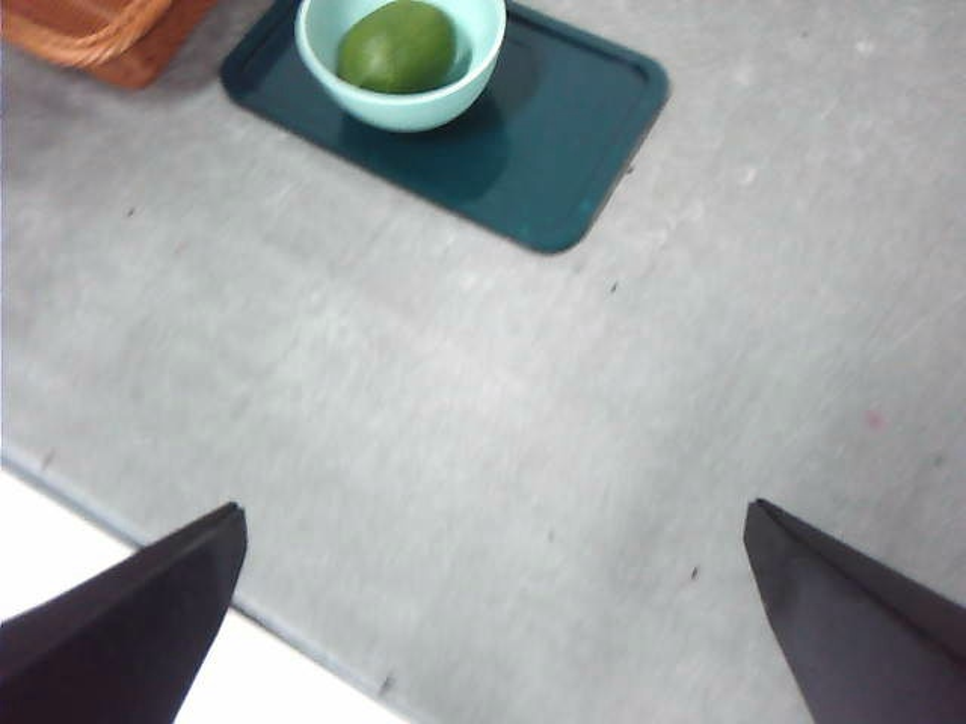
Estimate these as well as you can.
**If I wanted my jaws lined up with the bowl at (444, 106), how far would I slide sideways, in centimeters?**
Maybe 3.0 centimeters to the left.

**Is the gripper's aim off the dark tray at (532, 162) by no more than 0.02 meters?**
No.

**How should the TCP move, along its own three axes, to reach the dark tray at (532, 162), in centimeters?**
It's 2.3 centimeters to the right, 3.3 centimeters up and 34.4 centimeters forward.

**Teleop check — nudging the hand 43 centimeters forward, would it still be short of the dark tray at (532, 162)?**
No.

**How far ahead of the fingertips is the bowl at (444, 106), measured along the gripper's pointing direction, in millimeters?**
321 millimeters from the fingertips.

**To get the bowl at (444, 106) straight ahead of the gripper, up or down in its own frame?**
To aim directly at the bowl at (444, 106), the end effector must shift, in its own frame, up.

